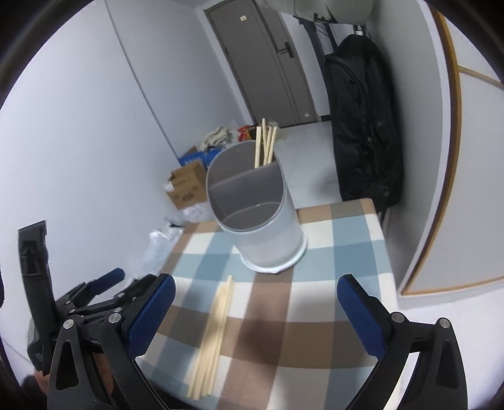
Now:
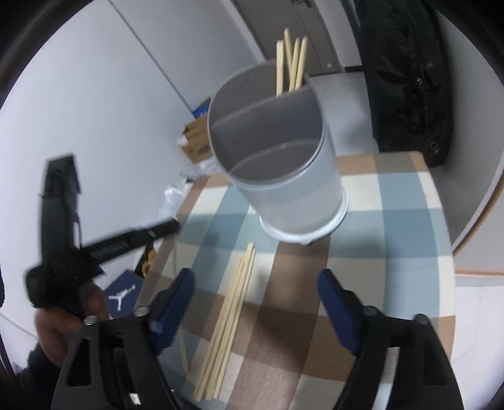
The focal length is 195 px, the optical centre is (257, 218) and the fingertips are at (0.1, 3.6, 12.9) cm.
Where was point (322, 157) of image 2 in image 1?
[283, 211]
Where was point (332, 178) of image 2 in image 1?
[291, 226]
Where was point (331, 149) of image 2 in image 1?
[291, 205]
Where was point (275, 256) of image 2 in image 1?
[252, 284]
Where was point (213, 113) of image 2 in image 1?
[211, 178]
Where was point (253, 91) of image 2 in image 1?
[239, 163]
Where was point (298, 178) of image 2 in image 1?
[267, 227]
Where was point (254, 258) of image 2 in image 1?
[234, 286]
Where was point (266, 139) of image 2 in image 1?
[246, 199]
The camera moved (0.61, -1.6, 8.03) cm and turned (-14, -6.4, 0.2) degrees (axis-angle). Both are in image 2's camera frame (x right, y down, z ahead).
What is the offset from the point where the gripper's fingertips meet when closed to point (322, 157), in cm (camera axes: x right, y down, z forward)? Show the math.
Same point in image 1: (283, 211)
Lens distortion: too large to triangulate
Estimated depth ≈ 13.8 cm
Right of the camera ≈ 5.0 cm
Down from the camera ≈ -4.7 cm
Offset = (right, down, depth) − fingertips = (5.0, -4.7, 13.8) − (0.1, 3.6, 12.9) = (4.9, -8.3, 0.9) cm
Between the fingers? no
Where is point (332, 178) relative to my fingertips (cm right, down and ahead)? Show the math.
Same point in image 1: (291, 226)
Lens distortion: too large to triangulate
Estimated depth ≈ 16.5 cm
Right of the camera ≈ 6.8 cm
Down from the camera ≈ -3.6 cm
Offset = (right, down, depth) − fingertips = (6.8, -3.6, 16.5) − (0.1, 3.6, 12.9) = (6.7, -7.2, 3.6) cm
Between the fingers? no
